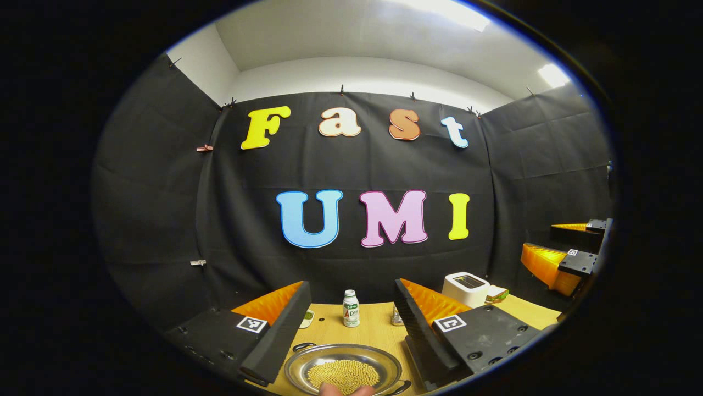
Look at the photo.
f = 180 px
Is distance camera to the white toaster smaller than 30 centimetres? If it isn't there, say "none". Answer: no
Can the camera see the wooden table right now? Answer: yes
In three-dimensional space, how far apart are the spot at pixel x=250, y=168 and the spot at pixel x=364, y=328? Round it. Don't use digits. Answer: one hundred seven centimetres
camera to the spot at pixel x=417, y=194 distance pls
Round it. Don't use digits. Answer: ninety-one centimetres
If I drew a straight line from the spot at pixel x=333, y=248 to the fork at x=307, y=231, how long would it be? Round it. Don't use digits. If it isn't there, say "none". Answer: none
